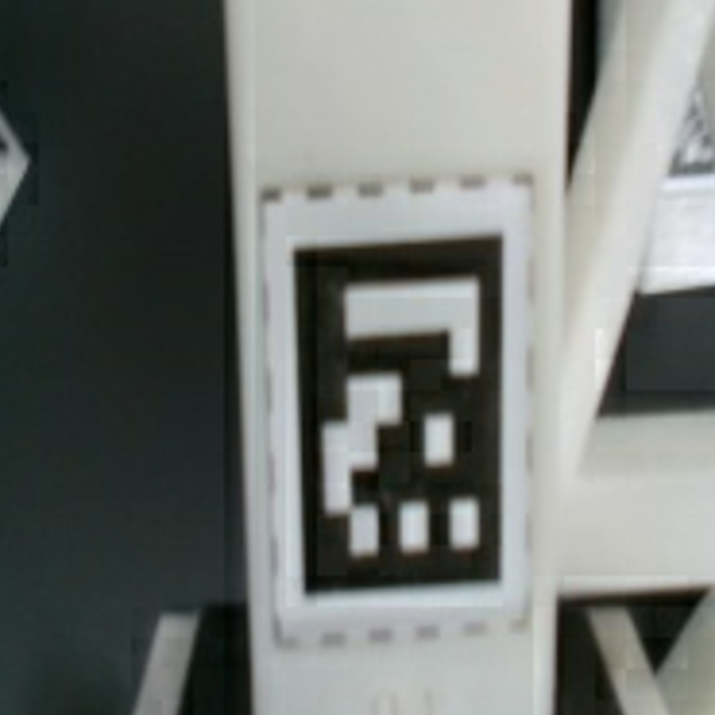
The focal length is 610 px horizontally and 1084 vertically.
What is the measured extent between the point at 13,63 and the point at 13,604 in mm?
108

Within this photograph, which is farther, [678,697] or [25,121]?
[678,697]

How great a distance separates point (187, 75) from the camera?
0.673 ft

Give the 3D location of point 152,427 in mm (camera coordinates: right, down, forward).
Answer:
(-73, 14, 219)

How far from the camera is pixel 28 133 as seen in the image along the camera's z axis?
0.668 ft

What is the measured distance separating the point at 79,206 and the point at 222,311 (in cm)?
5.2

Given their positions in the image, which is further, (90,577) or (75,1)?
(90,577)

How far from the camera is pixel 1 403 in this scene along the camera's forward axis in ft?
0.703

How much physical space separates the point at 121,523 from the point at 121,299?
46mm

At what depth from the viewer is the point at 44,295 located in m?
0.211

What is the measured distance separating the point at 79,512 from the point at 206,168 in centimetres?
8.4

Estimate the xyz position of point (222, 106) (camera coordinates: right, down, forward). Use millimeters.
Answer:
(-46, -48, 207)

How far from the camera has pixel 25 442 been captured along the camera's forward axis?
0.216m

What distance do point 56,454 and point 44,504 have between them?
0.012m

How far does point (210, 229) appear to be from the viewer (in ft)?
0.695

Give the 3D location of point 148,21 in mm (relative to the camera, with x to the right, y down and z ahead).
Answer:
(-70, -63, 202)

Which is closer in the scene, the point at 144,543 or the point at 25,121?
the point at 25,121

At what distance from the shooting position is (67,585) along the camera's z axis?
0.735 ft

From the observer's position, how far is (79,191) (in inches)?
8.16

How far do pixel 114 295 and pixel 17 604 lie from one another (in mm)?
74

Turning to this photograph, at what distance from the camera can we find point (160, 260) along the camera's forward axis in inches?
8.35
